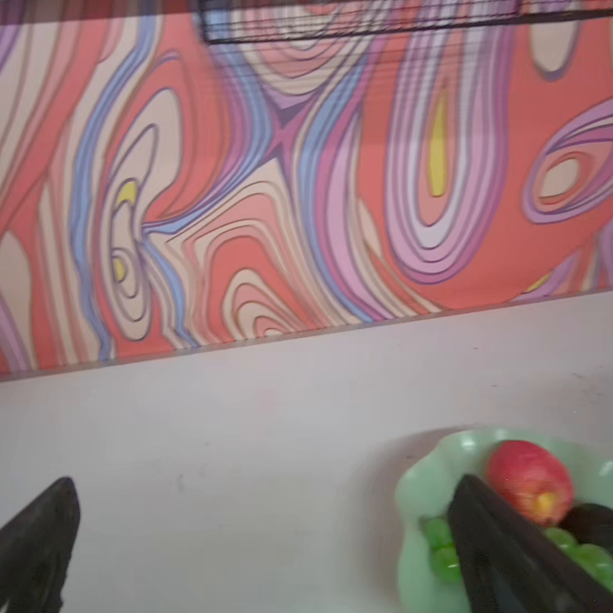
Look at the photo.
Can you confirm the red apple lies to the right of the end effector? Reply YES or NO. -> YES
How much does the wrist need to advance for the fingertips to be even with the red apple? Answer in millimeters. -> 135 millimeters
